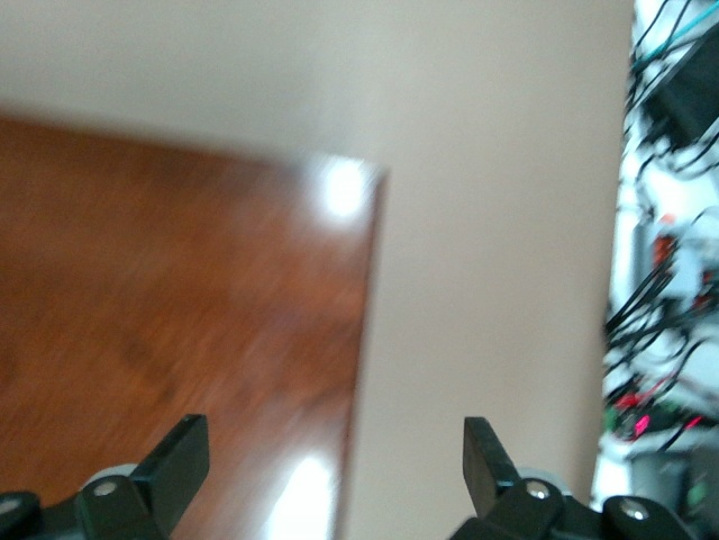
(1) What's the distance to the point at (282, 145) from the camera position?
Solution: Along the camera's viewing axis, the point at (282, 145) is 0.502 m out.
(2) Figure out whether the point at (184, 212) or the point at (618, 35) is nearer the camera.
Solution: Of the two, the point at (618, 35) and the point at (184, 212), the one nearest the camera is the point at (184, 212).
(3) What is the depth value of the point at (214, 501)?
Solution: In this image, the depth of the point at (214, 501) is roughly 0.260 m.
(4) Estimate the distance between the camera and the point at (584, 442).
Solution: The estimated depth of the point at (584, 442) from the camera is 0.533 m.
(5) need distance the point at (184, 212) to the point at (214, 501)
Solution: The distance of the point at (184, 212) from the point at (214, 501) is about 0.177 m.
